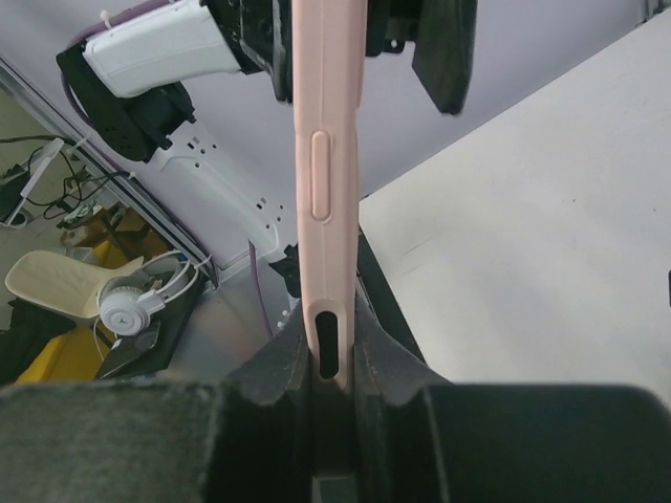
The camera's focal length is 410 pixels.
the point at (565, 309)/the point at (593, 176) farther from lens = point at (593, 176)
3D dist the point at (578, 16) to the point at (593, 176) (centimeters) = 42
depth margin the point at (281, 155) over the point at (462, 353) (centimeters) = 34
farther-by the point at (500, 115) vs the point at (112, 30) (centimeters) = 41
